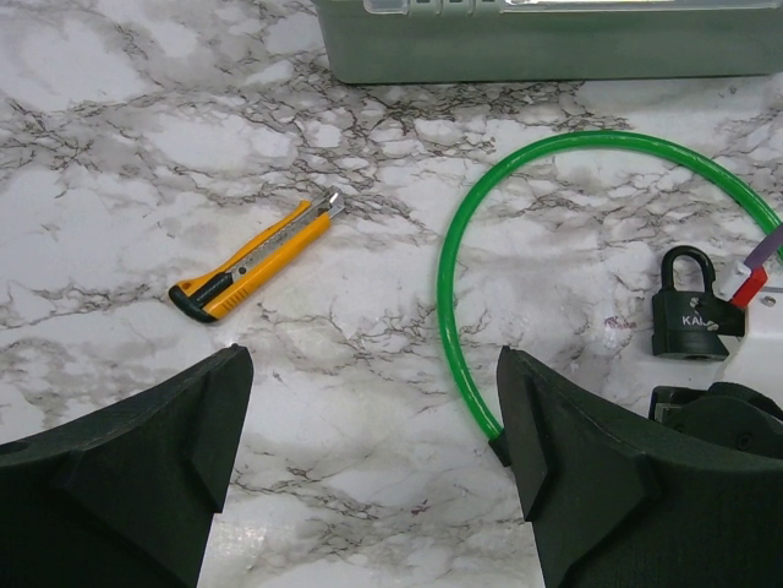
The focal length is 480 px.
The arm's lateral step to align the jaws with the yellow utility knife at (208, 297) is 12.4cm left.
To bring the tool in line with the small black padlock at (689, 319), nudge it right.
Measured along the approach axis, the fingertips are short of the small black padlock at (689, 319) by 13.0cm.
